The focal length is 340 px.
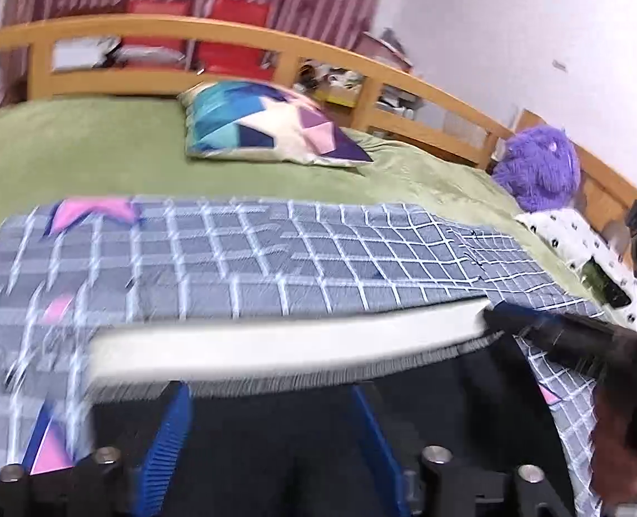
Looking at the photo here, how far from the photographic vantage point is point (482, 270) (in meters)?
0.53

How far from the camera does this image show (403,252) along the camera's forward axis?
0.47 meters

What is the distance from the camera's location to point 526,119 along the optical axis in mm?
1280

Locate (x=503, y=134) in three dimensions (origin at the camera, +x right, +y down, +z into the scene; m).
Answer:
(0.806, -0.551, 1.258)

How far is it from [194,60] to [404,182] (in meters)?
1.27

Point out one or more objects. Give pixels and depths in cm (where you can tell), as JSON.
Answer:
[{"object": "pants", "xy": [332, 471]}, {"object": "broad white band", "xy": [277, 343]}, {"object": "grey checked blanket", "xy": [277, 249], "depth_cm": 37.6}, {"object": "purple plush toy", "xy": [541, 165], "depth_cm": 110.3}, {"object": "green sheet", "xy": [82, 149], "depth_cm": 46.8}]

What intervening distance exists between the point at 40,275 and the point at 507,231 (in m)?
0.98

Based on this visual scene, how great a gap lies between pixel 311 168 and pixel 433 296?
1.219 ft

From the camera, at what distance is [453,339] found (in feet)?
0.82

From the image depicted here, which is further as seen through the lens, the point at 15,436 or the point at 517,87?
the point at 517,87

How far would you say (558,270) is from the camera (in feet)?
2.55

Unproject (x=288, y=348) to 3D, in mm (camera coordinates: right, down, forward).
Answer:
(-17, 53, 197)

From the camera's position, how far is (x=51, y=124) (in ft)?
1.69

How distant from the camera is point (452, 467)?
68 millimetres

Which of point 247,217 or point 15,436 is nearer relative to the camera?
point 15,436

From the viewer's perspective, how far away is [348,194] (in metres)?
0.60

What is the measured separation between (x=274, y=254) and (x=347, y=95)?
151.9cm

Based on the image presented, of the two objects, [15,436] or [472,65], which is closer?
[15,436]
